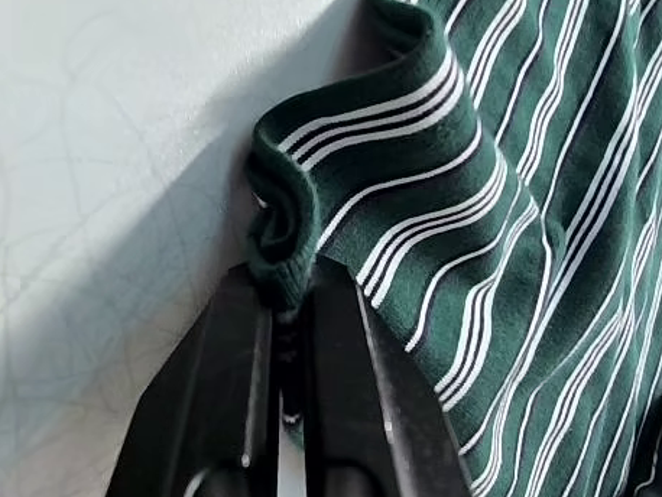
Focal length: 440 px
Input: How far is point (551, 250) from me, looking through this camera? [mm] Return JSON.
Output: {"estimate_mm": 152}
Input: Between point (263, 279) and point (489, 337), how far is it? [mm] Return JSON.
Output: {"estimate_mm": 74}
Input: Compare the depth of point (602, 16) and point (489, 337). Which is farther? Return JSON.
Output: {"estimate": "point (602, 16)"}
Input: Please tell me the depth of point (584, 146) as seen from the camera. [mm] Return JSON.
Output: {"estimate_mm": 166}
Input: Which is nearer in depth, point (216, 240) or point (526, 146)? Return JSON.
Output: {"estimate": "point (216, 240)"}
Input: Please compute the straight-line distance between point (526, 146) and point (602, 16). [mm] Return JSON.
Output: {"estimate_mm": 71}
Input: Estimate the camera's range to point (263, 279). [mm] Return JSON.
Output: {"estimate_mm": 80}
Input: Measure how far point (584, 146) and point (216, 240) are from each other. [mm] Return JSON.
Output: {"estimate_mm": 142}
